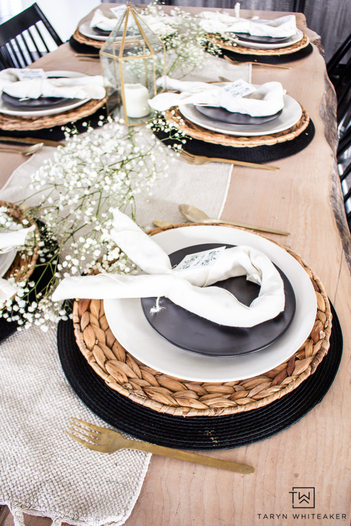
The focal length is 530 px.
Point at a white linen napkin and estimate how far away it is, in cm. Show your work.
Location: (184, 280)
Endpoints: (64, 278), (284, 295)
Size in the image = sqrt((284 - 64)^2 + (295 - 278)^2) = 221 px
True size: about 28.7 cm
Depth = focal length * true size / size in the image = 530 * 28.7 / 221 = 68.8 cm
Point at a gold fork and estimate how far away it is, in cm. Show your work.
Location: (119, 442)
Endpoints: (66, 431), (253, 472)
Size in the image = sqrt((253 - 66)^2 + (472 - 431)^2) = 191 px
True size: about 22.7 cm
Depth = focal length * true size / size in the image = 530 * 22.7 / 191 = 63.0 cm
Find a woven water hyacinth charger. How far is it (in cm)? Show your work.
Location: (190, 391)
Endpoints: (63, 368), (316, 366)
Size in the image = sqrt((316 - 63)^2 + (368 - 366)^2) = 253 px
True size: about 31.6 cm
Depth = focal length * true size / size in the image = 530 * 31.6 / 253 = 66.2 cm
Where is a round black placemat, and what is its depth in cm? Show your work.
Location: (196, 425)
Endpoints: (78, 396), (318, 402)
Size in the image = sqrt((318 - 78)^2 + (402 - 396)^2) = 240 px
True size: about 29.7 cm
Depth = focal length * true size / size in the image = 530 * 29.7 / 240 = 65.6 cm
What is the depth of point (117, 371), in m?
0.664
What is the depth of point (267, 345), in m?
0.651
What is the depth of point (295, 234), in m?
0.924
